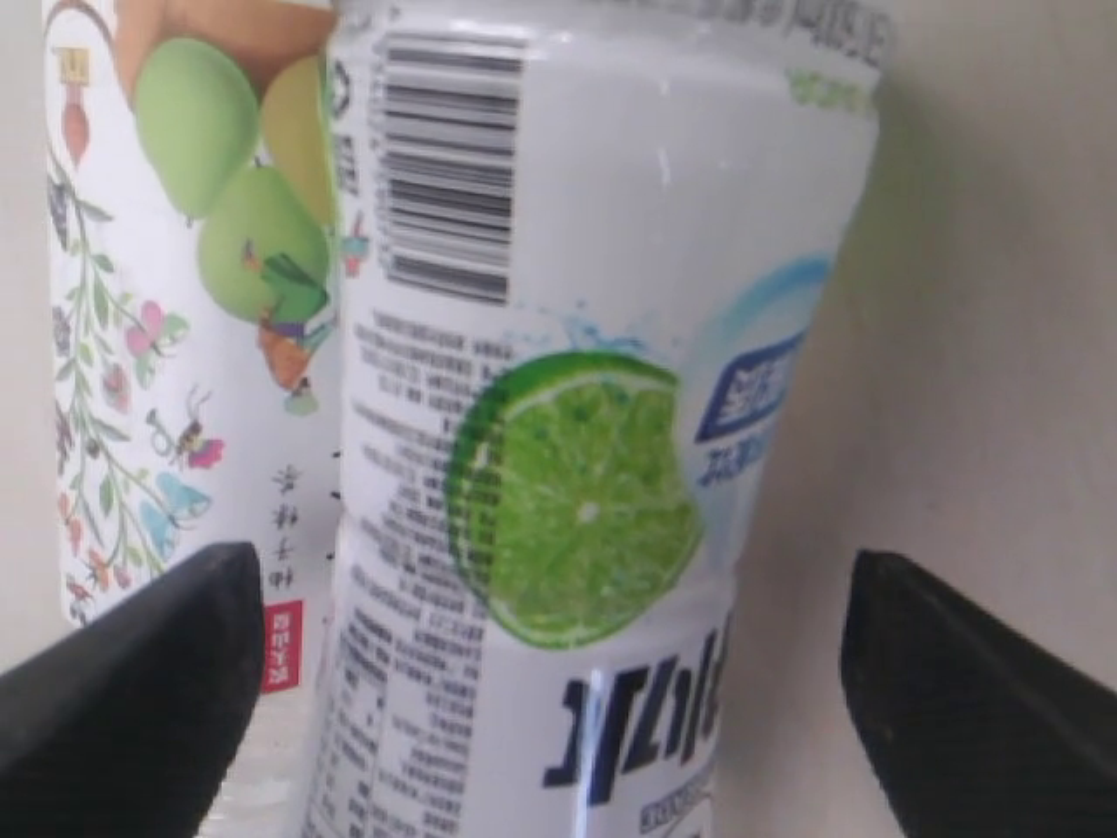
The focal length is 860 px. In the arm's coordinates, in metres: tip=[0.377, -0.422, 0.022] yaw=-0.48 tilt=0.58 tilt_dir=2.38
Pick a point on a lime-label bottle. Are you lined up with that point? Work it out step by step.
Lime-label bottle: pixel (576, 508)
Where the gripper would land: (567, 609)
Gap right in the image ≈ 0.010 m
Gap up in the image ≈ 0.021 m
Image right, in the arm's axes = (cos(yaw), sin(yaw)) = (cos(-0.48), sin(-0.48)) = (0.887, -0.462)
Image up, in the arm's axes = (-sin(yaw), cos(yaw)) = (0.462, 0.887)
Move = gap right * image right + gap up * image up = 0.010 * (0.887, -0.462) + 0.021 * (0.462, 0.887) = (0.019, 0.014) m
Goal = tip + move = (0.377, -0.422) + (0.019, 0.014) = (0.396, -0.408) m
Length of the move = sqrt(0.019^2 + 0.014^2) = 0.024 m
Lined up (within 0.02 m)? 0.024 >= 0.02, so no
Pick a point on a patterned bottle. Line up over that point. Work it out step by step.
Patterned bottle: pixel (156, 297)
Where the gripper would land: (567, 609)
Gap right in the image ≈ -0.062 m
Gap up in the image ≈ 0.041 m
Image right, in the arm's axes = (cos(yaw), sin(yaw)) = (cos(-0.48), sin(-0.48)) = (0.887, -0.462)
Image up, in the arm's axes = (-sin(yaw), cos(yaw)) = (0.462, 0.887)
Move = gap right * image right + gap up * image up = -0.062 * (0.887, -0.462) + 0.041 * (0.462, 0.887) = (-0.036, 0.065) m
Goal = tip + move = (0.377, -0.422) + (-0.036, 0.065) = (0.341, -0.357) m
Length of the move = sqrt((-0.036)^2 + 0.065^2) = 0.074 m
Lined up before the move (within 0.02 m)? 0.074 >= 0.02, so no
